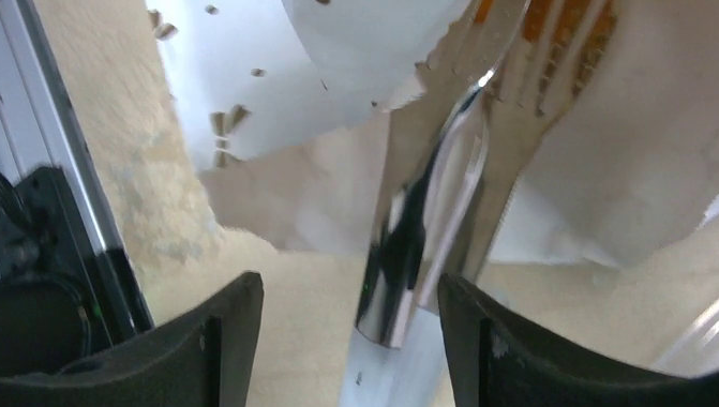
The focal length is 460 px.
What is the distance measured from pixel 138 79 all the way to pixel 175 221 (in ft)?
0.287

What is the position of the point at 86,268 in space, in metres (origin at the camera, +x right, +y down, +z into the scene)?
(-0.161, 0.038, 0.267)

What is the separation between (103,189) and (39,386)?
0.879 ft

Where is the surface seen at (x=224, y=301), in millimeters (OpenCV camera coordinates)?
(-33, 24, 110)

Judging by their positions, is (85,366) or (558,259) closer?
(85,366)

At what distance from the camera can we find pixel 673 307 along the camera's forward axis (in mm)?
177

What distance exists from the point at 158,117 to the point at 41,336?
0.435 ft

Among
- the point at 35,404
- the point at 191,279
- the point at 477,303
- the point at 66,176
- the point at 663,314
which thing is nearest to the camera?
the point at 35,404

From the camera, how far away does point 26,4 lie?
1.014ft

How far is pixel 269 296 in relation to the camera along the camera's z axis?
23.8 cm

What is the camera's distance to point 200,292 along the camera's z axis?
0.253 m

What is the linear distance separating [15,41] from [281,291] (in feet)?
0.835

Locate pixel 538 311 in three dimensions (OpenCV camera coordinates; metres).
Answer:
(0.075, 0.046, 0.194)

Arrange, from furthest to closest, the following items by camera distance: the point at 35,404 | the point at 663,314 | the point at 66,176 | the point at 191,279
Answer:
the point at 66,176 → the point at 191,279 → the point at 663,314 → the point at 35,404

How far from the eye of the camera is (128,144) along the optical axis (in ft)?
0.899

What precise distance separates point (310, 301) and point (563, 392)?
6.96 inches

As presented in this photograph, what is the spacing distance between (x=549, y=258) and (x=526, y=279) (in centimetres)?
1.3

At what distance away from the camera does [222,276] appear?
0.249 metres

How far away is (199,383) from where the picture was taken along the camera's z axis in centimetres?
9.3

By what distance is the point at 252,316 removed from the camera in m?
0.140

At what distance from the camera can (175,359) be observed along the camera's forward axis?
3.13 inches

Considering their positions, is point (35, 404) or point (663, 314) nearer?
point (35, 404)

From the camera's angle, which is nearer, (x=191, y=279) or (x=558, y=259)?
(x=558, y=259)
